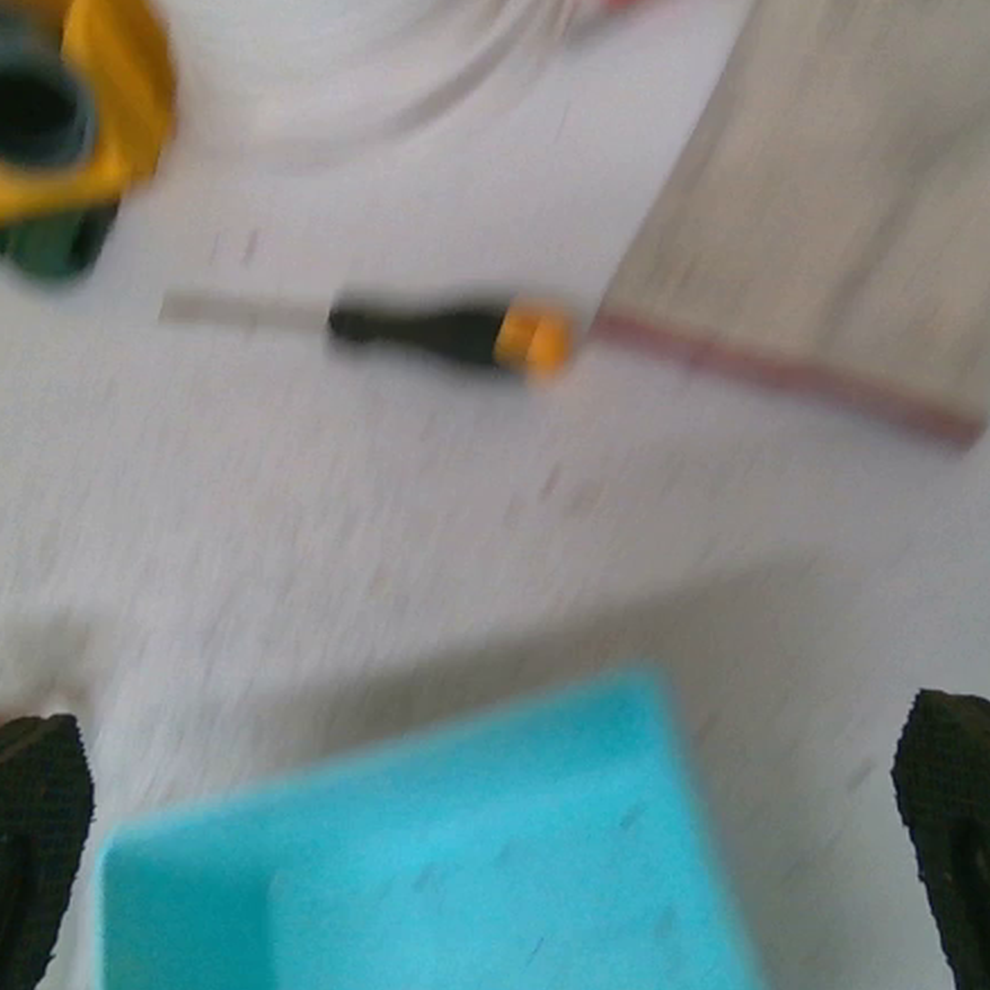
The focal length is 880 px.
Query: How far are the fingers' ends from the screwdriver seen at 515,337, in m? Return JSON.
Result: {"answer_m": 0.219}
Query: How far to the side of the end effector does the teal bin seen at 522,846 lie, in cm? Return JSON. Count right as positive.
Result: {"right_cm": 1.3}
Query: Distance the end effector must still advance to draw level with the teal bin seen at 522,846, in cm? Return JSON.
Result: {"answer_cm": 10.1}
